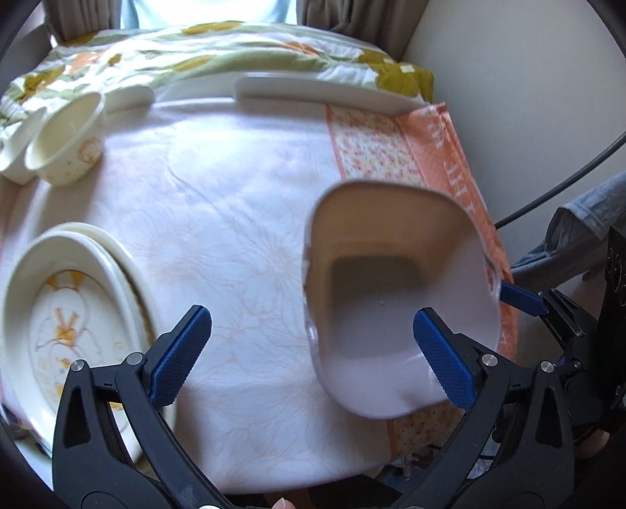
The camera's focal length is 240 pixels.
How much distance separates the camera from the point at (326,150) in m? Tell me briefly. The point at (326,150) sits about 0.28m away.
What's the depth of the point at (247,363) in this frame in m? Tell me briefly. Looks like 0.17m.
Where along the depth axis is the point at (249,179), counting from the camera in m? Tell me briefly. Maybe 0.23m.
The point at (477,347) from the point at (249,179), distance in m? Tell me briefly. Just about 0.23m.
